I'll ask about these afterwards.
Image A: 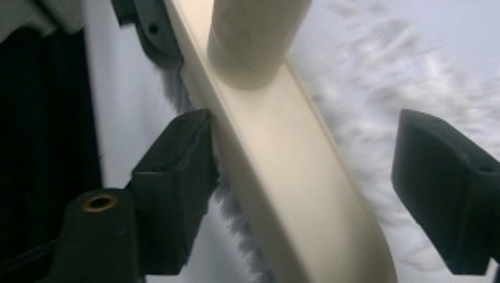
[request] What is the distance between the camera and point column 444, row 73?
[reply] 278 mm.
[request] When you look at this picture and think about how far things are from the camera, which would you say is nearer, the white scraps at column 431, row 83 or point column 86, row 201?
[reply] Point column 86, row 201.
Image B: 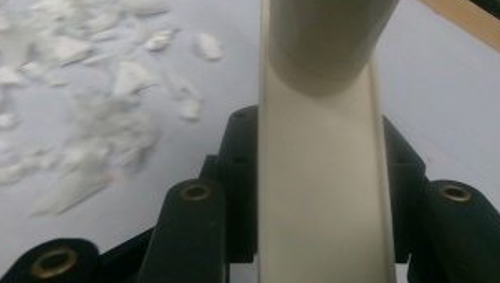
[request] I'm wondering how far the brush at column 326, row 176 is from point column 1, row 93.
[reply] 201 mm.
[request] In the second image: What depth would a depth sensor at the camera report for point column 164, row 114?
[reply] 219 mm.
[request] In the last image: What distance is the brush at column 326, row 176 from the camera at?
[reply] 78 mm.
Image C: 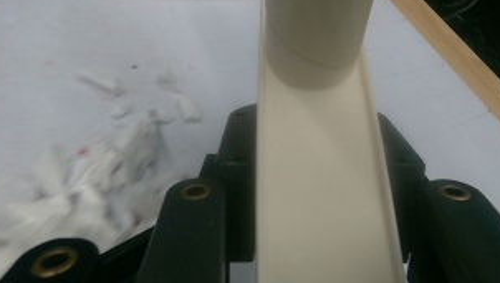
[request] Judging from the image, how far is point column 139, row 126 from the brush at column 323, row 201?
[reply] 144 mm.
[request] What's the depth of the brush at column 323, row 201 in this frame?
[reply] 76 mm.
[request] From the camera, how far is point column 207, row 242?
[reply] 61 mm.
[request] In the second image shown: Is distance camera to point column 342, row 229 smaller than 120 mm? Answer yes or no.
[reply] Yes.
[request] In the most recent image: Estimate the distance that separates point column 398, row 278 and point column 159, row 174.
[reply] 140 mm.
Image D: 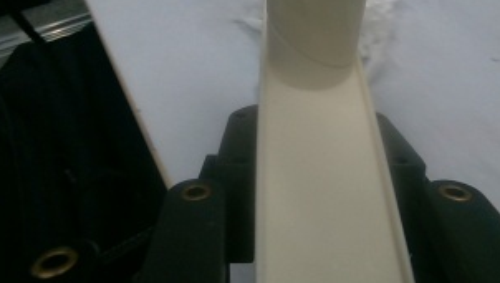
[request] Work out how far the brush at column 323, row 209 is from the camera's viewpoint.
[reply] 74 mm.
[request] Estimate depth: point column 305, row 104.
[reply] 92 mm.
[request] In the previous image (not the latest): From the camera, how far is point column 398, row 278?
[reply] 66 mm.
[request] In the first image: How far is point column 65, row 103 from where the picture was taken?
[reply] 295 mm.
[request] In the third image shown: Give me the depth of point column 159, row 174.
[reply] 185 mm.
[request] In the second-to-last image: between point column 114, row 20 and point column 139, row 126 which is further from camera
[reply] Point column 114, row 20.
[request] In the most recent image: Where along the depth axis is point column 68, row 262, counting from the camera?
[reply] 63 mm.
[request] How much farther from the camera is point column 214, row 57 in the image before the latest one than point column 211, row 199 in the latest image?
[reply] 170 mm.
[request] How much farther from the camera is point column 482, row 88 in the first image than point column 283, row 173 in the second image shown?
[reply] 195 mm.
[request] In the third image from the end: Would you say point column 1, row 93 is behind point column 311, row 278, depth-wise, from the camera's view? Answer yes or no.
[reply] Yes.
